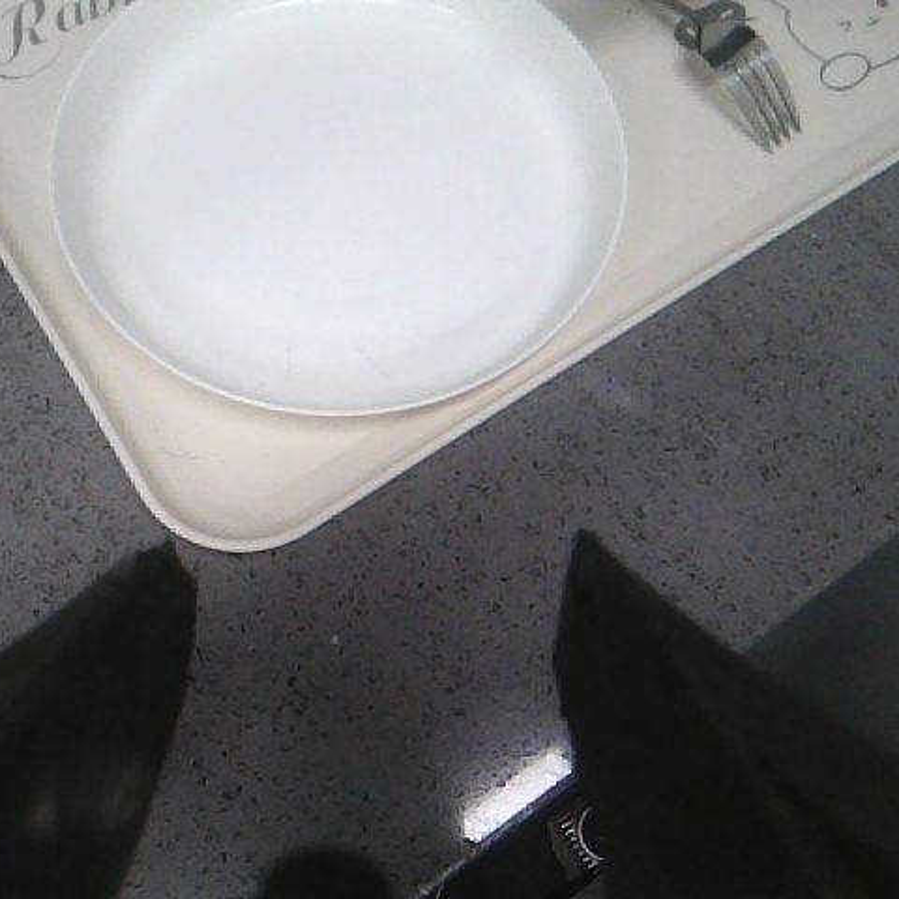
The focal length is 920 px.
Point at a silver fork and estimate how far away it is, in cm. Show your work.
Position in the image: (714, 29)
Edge pixels: (716, 73), (765, 42)
Size in the image = √((765 − 716)² + (73 − 42)²) = 58 px
Physical size ≈ 2.1 cm
Distance from the camera = focal length × physical size / size in the image = 920 × 2.1 / 58 = 33.3 cm
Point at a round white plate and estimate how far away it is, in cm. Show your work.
Position in the image: (339, 206)
Edge pixels: (55, 206), (622, 206)
Size in the image = 622 − 55 = 567 px
Physical size ≈ 18.1 cm
Distance from the camera = focal length × physical size / size in the image = 920 × 18.1 / 567 = 29.4 cm
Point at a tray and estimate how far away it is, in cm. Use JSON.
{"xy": [238, 478], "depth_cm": 27.5}
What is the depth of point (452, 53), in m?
0.336
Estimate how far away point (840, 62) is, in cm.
34.0
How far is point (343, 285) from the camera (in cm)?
29.9
